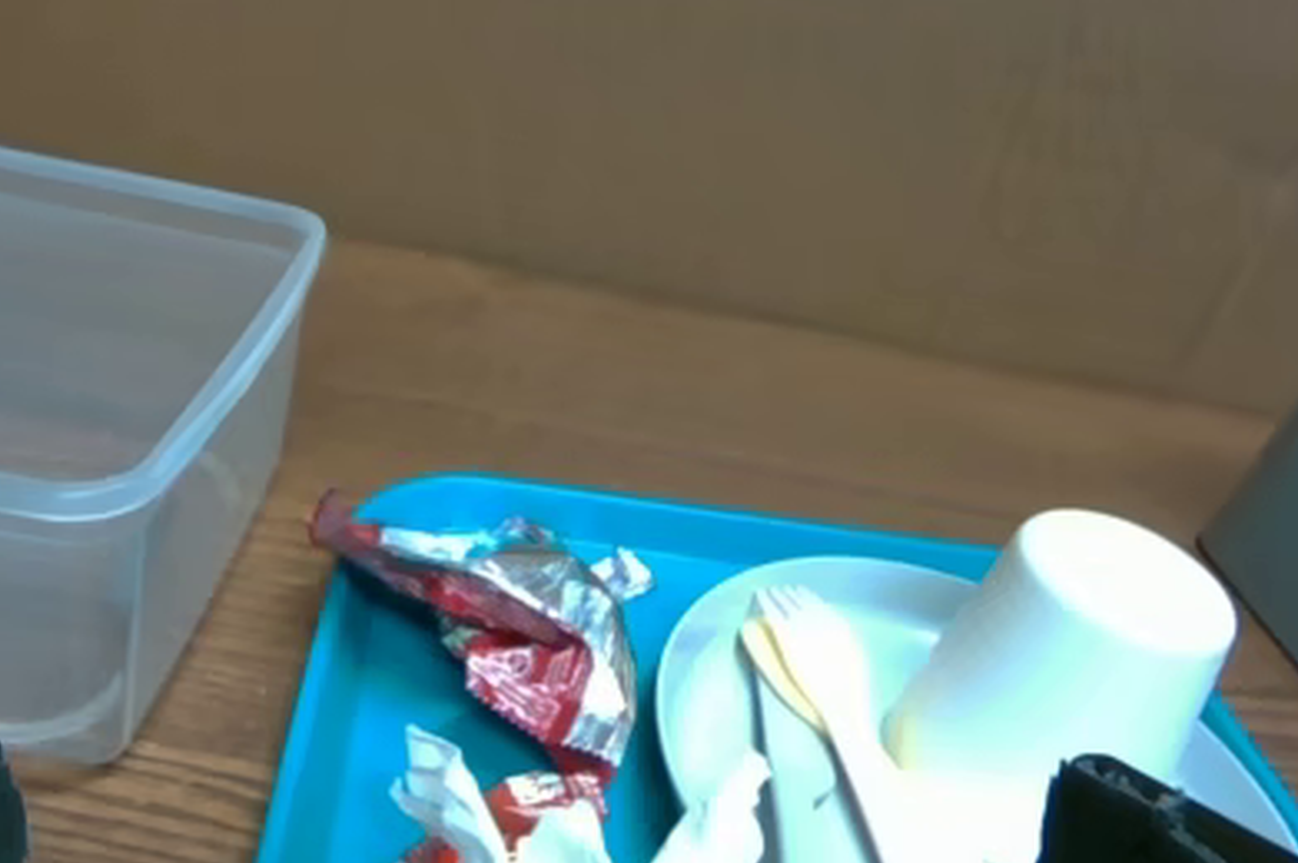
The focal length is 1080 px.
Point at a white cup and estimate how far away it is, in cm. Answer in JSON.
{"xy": [1080, 655], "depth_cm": 27.4}
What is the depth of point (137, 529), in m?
0.237
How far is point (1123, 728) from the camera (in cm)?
27.6
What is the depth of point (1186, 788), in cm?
33.1
